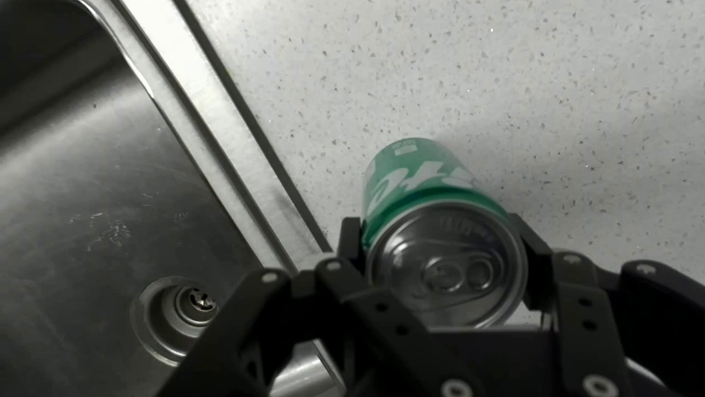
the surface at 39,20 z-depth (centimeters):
29.4
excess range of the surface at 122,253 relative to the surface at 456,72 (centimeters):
18.3
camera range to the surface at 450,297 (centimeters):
14.7
